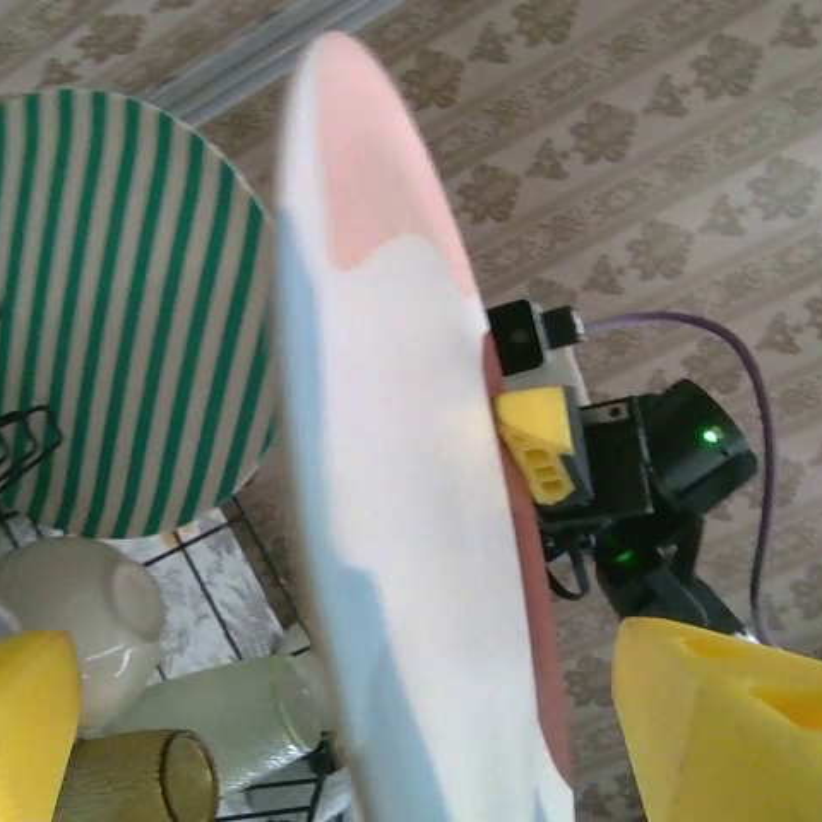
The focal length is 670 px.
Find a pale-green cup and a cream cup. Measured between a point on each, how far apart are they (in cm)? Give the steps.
Pale-green cup: pixel (230, 711), depth: about 37.1 cm
Cream cup: pixel (93, 608), depth: about 34.9 cm
Offset across the image: about 9.4 cm
Depth offset = 37.1 - 34.9 = 2.2 cm
Straight-line distance = sqrt(offset across the image^2 + depth offset^2) = sqrt(9.4^2 + 2.2^2) = 9.7 cm
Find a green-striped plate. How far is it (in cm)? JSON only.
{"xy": [93, 326], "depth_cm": 37.7}
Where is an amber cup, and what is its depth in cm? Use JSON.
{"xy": [136, 785], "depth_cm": 30.5}
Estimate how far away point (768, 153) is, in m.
0.696
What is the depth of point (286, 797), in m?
0.530
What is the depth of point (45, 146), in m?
0.357
